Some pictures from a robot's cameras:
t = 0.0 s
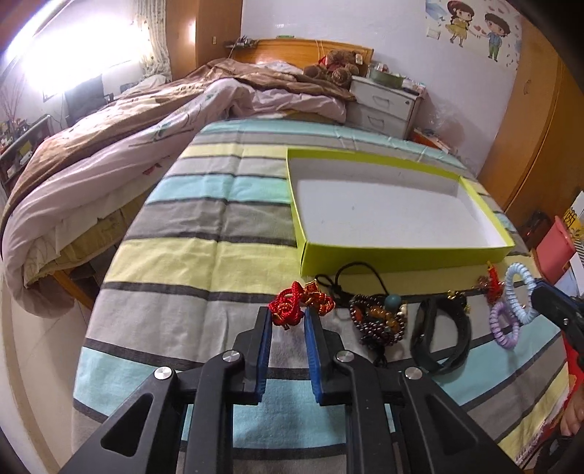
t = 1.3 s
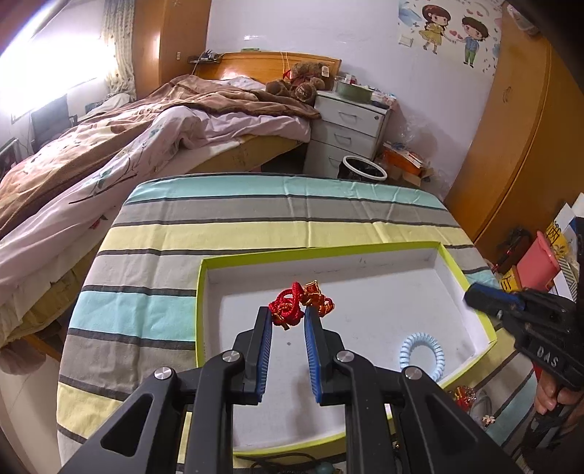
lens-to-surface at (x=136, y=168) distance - 44.2 cm.
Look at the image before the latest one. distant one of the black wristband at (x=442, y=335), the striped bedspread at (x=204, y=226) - The striped bedspread.
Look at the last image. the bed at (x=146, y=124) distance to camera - 65.0 cm.
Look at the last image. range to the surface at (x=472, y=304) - 14.1 cm.
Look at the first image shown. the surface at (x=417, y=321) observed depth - 14.5 cm.
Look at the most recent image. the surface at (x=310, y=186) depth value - 33.8 cm.
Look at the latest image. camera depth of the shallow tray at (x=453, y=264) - 22.3 cm.
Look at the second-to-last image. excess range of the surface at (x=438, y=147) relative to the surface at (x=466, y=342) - 97.7 cm.
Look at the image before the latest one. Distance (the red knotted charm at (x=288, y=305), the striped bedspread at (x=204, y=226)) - 10.7 cm.
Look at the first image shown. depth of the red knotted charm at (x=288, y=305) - 12.5 cm.
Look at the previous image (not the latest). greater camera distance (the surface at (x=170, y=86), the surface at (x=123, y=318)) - The surface at (x=170, y=86).
